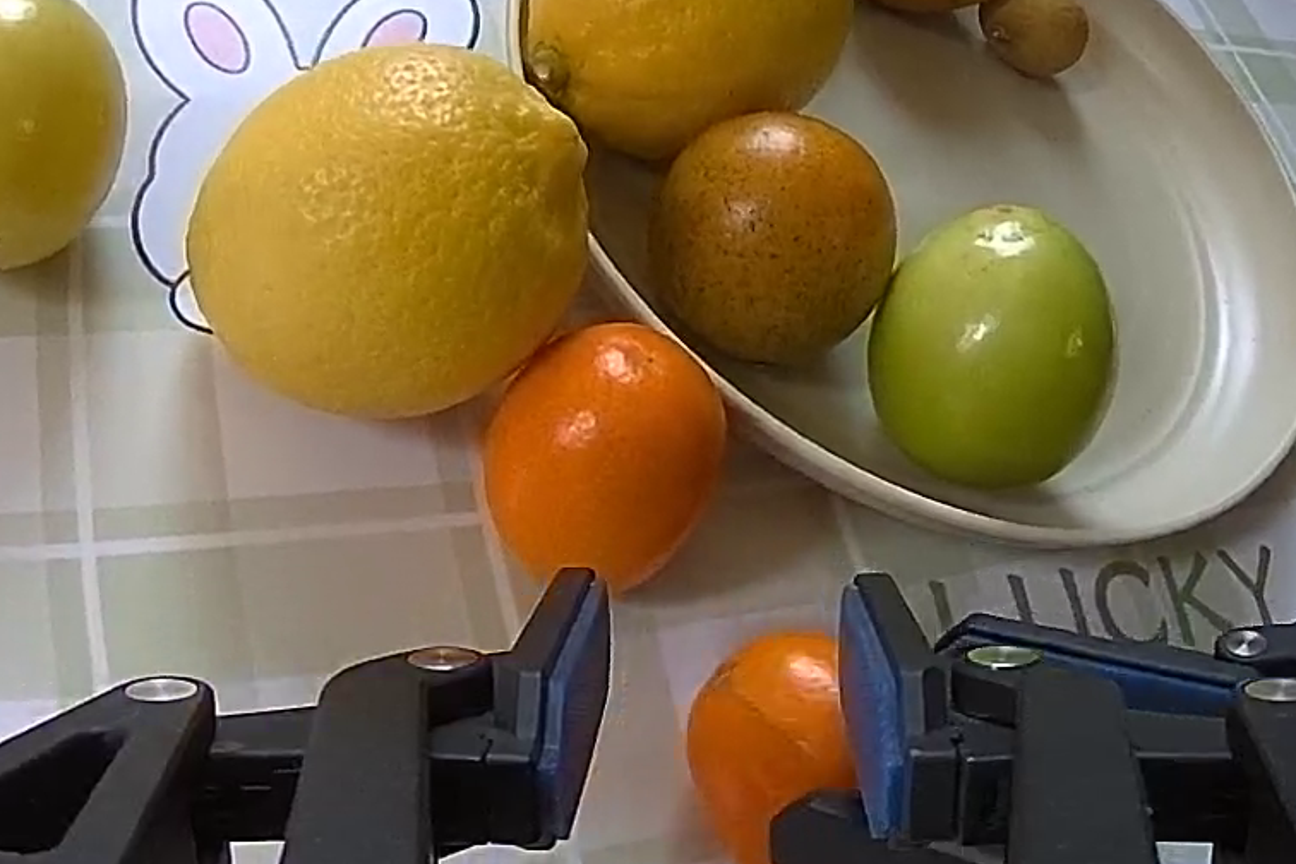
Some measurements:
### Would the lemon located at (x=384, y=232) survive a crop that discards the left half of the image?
No.

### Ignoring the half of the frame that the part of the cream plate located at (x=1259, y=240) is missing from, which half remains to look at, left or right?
Right.

